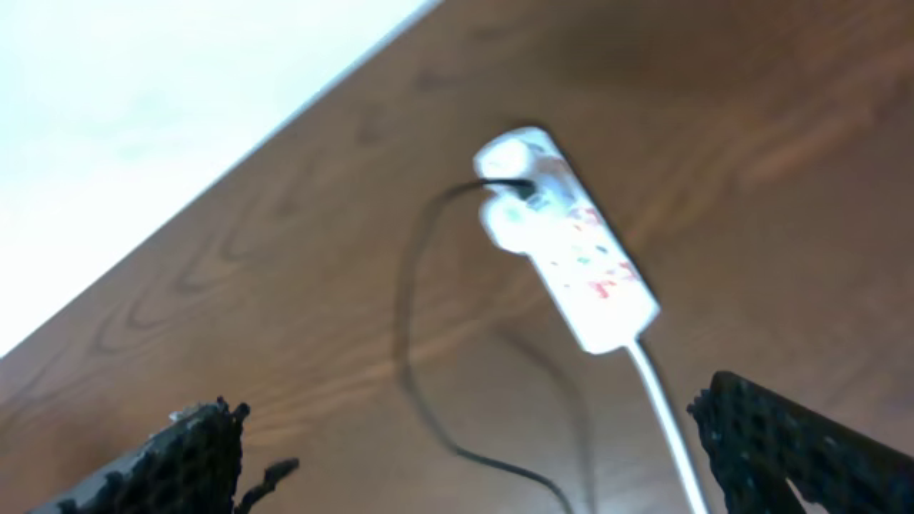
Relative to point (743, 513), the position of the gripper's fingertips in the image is higher.
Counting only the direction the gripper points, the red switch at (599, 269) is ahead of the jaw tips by 10.5 in.
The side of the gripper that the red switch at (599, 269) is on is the right.
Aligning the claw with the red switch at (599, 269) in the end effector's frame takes 4.6 in right and 3.8 in down.
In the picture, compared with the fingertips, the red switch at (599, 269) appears higher.
